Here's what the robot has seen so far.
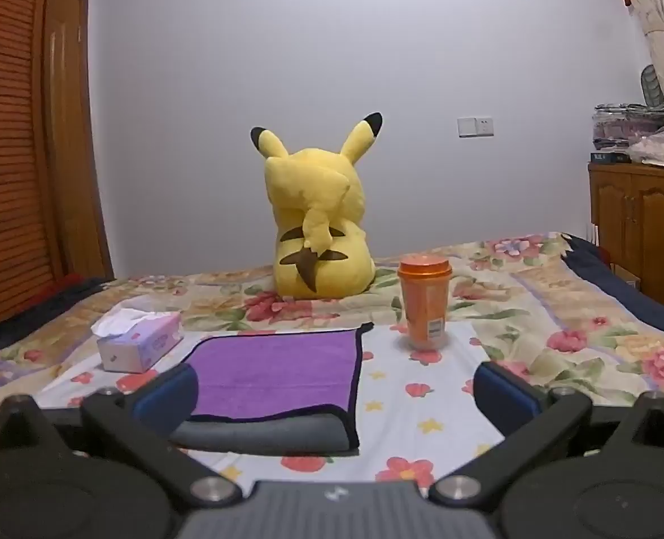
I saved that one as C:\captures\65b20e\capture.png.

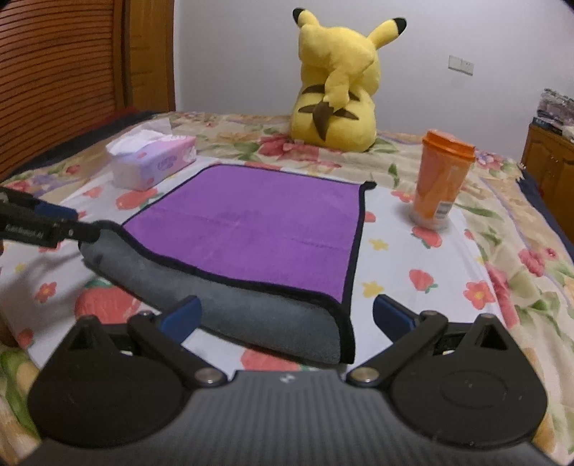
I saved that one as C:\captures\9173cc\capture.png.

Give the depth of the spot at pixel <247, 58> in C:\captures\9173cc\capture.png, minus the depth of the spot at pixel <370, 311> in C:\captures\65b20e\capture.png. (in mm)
609 millimetres
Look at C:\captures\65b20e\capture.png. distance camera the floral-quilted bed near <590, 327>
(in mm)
631 millimetres
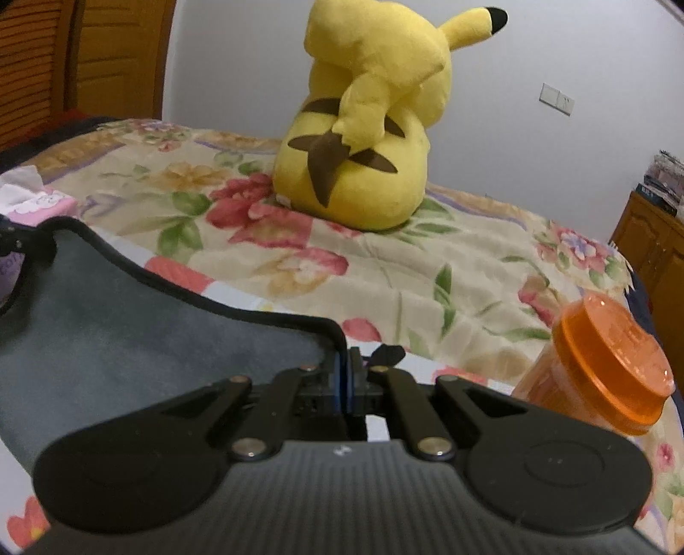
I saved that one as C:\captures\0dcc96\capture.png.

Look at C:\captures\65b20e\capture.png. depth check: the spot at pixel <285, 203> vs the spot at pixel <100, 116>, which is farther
the spot at pixel <100, 116>
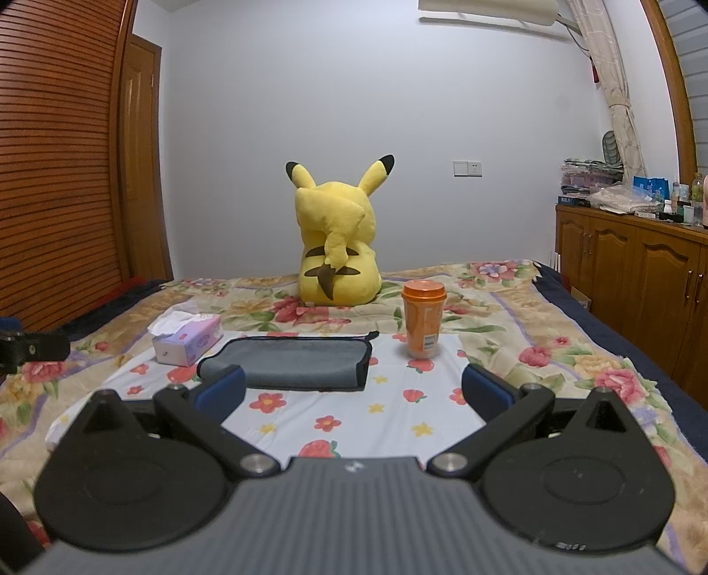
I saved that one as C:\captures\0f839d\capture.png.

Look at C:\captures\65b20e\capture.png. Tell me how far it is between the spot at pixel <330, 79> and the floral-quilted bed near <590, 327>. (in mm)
1615 millimetres
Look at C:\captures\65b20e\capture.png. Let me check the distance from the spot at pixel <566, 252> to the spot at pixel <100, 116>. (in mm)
2295 millimetres
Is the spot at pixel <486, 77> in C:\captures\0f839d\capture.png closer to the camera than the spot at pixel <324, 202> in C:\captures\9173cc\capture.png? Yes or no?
no
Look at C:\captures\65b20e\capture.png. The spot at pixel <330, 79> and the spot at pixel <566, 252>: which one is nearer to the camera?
the spot at pixel <566, 252>
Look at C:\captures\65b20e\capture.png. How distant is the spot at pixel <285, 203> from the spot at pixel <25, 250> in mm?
759 millimetres
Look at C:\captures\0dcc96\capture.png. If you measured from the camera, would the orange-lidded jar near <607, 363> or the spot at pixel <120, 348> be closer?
the orange-lidded jar near <607, 363>
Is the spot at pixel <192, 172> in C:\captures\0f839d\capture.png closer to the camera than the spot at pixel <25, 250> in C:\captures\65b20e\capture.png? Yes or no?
no
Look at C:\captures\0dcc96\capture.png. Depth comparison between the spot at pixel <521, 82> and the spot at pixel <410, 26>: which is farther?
the spot at pixel <521, 82>
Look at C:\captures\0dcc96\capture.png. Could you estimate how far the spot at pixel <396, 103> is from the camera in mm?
379 millimetres
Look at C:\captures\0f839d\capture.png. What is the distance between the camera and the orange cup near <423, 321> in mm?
567 millimetres
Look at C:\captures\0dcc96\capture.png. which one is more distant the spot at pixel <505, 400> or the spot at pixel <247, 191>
the spot at pixel <247, 191>
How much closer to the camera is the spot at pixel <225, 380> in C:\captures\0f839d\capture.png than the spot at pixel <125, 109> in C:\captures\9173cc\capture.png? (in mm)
681 millimetres
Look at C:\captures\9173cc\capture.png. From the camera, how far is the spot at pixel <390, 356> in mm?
63 millimetres
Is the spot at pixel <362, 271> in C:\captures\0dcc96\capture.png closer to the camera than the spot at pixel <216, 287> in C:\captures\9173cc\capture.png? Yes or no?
no
